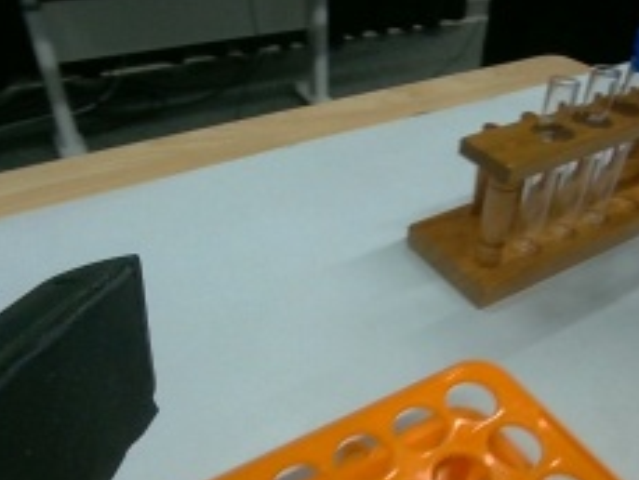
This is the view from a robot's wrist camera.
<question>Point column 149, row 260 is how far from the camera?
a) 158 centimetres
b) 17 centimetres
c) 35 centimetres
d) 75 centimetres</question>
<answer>c)</answer>
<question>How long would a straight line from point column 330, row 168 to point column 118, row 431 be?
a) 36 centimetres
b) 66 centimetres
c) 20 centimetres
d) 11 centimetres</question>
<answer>a)</answer>
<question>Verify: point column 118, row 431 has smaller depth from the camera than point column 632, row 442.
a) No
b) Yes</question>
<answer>b)</answer>
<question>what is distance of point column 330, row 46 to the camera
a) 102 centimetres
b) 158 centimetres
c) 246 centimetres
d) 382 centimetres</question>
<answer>c)</answer>
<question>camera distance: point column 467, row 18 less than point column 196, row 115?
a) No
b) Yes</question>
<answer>a)</answer>
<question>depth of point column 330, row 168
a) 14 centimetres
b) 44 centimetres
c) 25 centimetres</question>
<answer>b)</answer>
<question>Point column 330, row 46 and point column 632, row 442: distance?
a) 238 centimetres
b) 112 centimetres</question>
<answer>a)</answer>
